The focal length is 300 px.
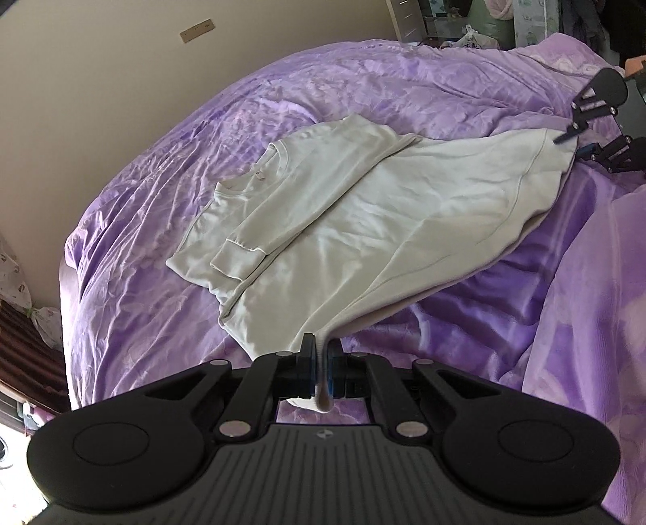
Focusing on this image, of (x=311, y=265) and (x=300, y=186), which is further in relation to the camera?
(x=300, y=186)

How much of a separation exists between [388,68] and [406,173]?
55.0 cm

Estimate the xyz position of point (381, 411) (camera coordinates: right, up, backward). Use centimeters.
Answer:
(1.4, -3.5, -6.8)

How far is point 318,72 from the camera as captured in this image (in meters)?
0.899

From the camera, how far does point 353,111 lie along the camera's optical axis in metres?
0.687

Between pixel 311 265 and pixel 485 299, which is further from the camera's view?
pixel 311 265

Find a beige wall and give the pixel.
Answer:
(101,81)

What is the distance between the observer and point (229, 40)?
161.8 centimetres

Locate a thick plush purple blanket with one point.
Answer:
(586,283)

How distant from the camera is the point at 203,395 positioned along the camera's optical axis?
0.236 ft

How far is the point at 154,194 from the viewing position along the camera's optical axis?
0.730m

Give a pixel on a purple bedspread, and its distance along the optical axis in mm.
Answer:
(363,92), 719 mm

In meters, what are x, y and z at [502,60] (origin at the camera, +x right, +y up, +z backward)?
(0.554, 0.646, -0.635)

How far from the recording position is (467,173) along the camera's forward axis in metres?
0.396

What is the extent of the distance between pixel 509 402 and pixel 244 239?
0.482 m

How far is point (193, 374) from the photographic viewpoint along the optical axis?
85 mm

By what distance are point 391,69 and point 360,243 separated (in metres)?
0.677

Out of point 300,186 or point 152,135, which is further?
point 152,135

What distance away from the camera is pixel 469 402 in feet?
0.214

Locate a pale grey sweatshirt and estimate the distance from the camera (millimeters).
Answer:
(363,210), 458 millimeters

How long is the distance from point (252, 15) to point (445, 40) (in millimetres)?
2533
